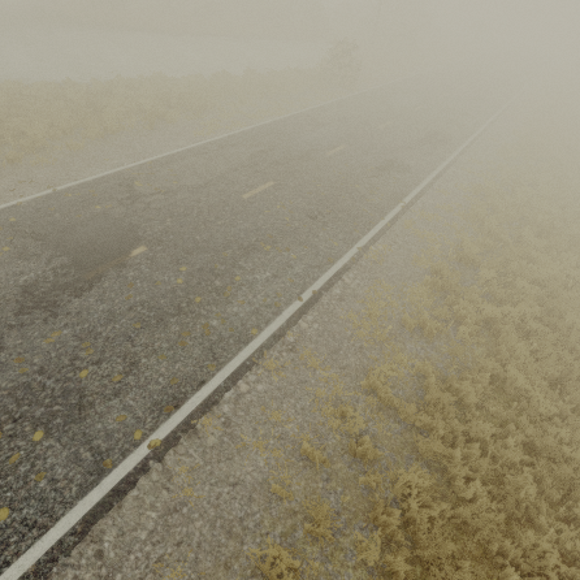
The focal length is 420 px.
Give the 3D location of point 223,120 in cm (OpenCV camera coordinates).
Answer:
(-282, -726, 1732)

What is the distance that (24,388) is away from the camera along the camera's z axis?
6769 millimetres

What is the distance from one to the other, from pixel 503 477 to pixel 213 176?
10690 millimetres

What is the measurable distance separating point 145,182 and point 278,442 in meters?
8.55

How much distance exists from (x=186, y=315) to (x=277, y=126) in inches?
457

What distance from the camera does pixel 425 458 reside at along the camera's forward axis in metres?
7.26

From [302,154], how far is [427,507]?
40.2 feet

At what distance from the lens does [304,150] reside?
1559cm

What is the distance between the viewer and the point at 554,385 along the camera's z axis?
9.11 metres

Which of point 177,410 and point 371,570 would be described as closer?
point 371,570

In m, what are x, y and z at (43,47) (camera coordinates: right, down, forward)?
(-13.12, -13.01, 21.89)

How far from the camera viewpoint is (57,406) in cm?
666

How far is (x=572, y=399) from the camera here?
338 inches

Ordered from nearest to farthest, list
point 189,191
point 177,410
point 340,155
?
point 177,410
point 189,191
point 340,155

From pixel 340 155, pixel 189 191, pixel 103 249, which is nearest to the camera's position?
pixel 103 249

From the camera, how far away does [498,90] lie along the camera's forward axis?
3116 centimetres

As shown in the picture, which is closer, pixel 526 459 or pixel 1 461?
pixel 1 461

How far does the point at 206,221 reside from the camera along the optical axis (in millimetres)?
10900

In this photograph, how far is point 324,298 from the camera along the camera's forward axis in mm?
9757

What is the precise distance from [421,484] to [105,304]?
21.0 ft

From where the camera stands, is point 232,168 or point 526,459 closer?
point 526,459

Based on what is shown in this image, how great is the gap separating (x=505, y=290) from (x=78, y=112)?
51.3 ft
